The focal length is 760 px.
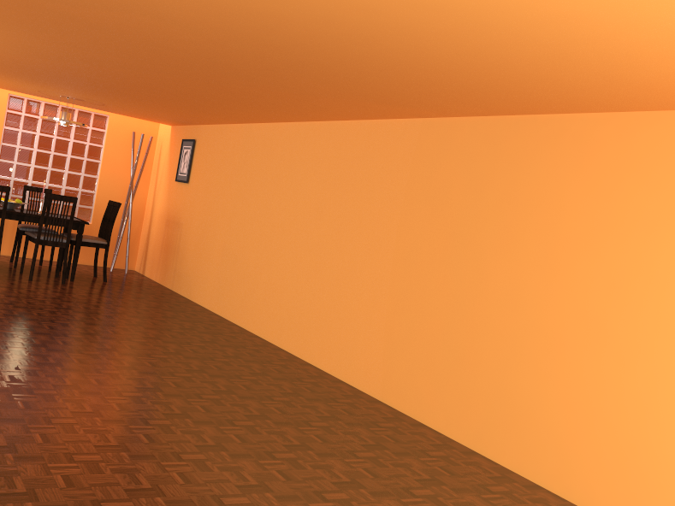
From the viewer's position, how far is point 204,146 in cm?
749

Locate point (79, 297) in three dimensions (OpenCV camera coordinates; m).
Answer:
(-2.16, 0.37, 6.29)

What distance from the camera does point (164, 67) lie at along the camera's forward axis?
432cm

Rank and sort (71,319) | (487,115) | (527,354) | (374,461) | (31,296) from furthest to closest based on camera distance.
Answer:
(31,296)
(71,319)
(487,115)
(527,354)
(374,461)

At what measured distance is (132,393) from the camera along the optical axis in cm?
375

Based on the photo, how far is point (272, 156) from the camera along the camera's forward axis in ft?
20.3

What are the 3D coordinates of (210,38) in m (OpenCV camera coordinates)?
(-0.55, -0.94, 3.27)

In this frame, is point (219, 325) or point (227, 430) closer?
point (227, 430)

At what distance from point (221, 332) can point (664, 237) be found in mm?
3606

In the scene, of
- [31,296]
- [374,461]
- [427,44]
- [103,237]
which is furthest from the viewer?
[103,237]

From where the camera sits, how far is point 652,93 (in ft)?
9.59

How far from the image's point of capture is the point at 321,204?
5.44 m

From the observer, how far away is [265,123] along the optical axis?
20.9 feet

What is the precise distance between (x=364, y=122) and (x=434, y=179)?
0.91 metres

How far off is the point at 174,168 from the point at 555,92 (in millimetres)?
5604

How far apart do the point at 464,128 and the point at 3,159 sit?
222 inches

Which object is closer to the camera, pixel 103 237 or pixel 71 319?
pixel 71 319

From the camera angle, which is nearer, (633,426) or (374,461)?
(633,426)

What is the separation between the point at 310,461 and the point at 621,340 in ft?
4.61

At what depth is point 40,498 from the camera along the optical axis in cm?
239

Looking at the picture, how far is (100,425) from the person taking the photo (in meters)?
3.19

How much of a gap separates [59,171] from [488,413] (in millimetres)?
6078

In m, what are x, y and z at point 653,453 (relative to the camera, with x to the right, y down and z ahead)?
(1.24, 0.79, 3.06)
